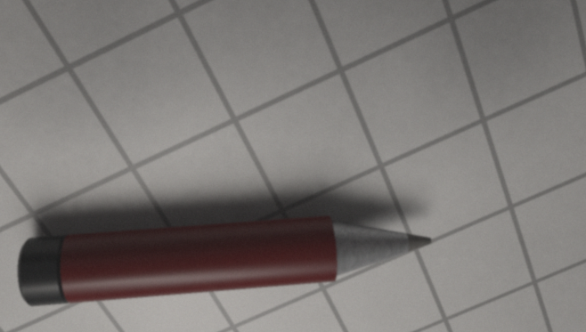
What's the camera depth reading for the marker at pixel <200, 258>? Answer in a sentence.
Its depth is about 0.153 metres.
Distance of the spot at pixel <126, 235> from the lens? Answer in a sentence.
It's about 0.156 metres away.
Give me the depth of the spot at pixel <563, 315>. Answer in a sentence.
It's about 0.198 metres away.
What is the distance between the camera and the spot at pixel <231, 223>? Tell me briefly.
Estimated at 0.161 metres.
What's the spatial distance between the spot at pixel <126, 235> and the marker at pixel <200, 258>? Tell me briefly.
roughly 0.021 metres
How much distance separates the camera from the spot at pixel <343, 117>? Tell me briefly.
Maybe 0.160 metres.
